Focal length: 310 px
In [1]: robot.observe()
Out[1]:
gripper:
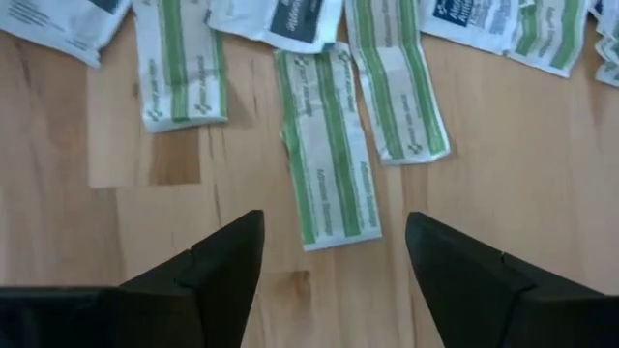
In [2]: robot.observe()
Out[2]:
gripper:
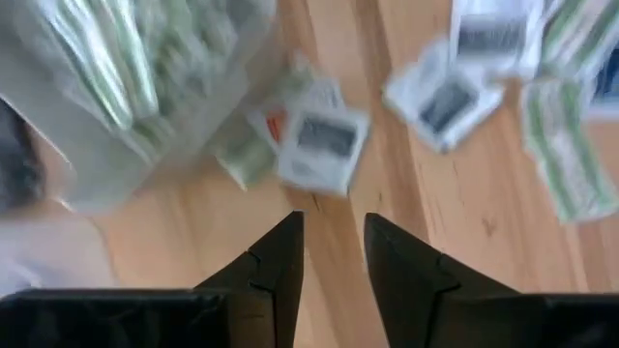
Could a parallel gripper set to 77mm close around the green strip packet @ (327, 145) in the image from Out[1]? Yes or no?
Yes

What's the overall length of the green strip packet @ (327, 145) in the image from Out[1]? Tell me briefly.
Around 84mm, longest side.

